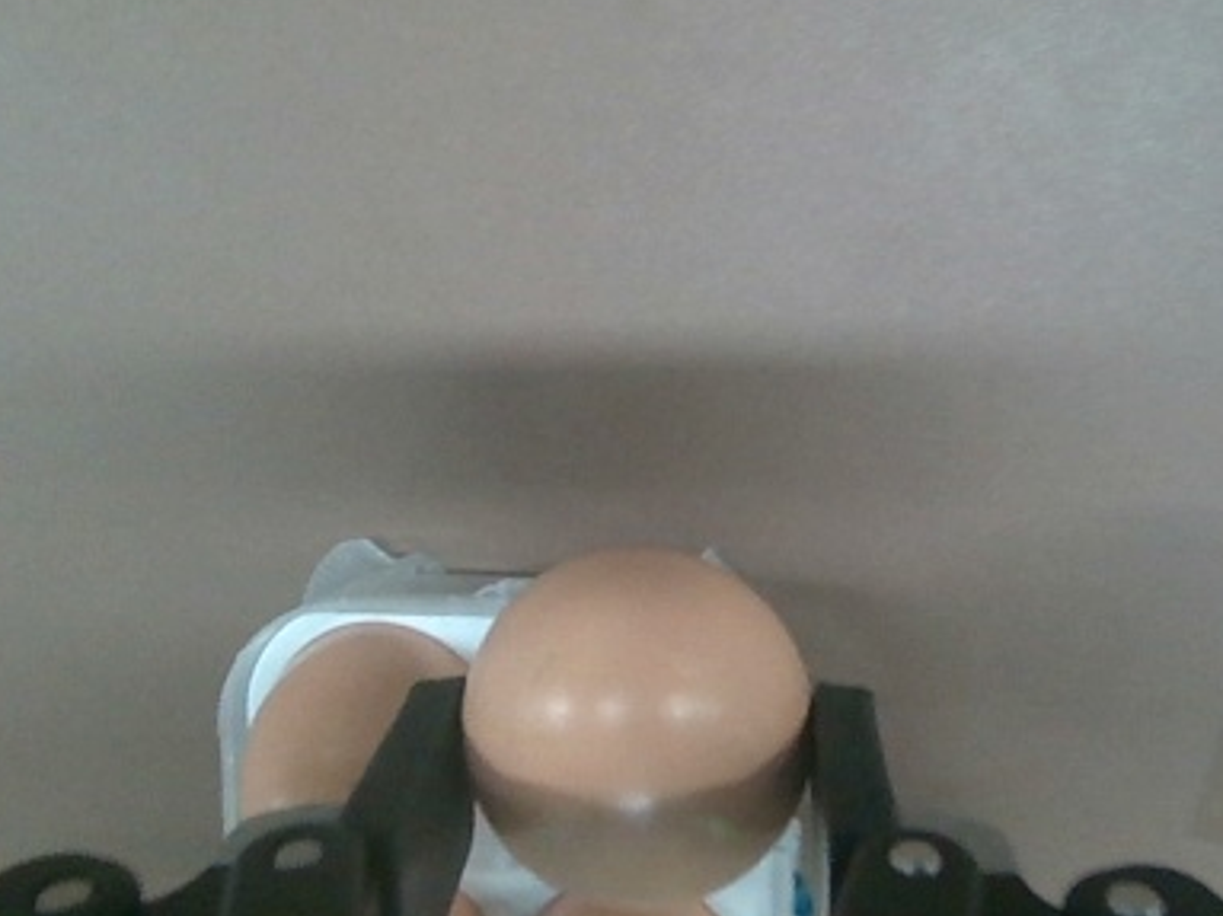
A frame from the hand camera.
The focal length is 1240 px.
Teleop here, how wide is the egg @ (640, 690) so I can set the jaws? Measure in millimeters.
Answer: 39 millimeters
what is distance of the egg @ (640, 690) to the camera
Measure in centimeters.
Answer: 13.4 centimeters
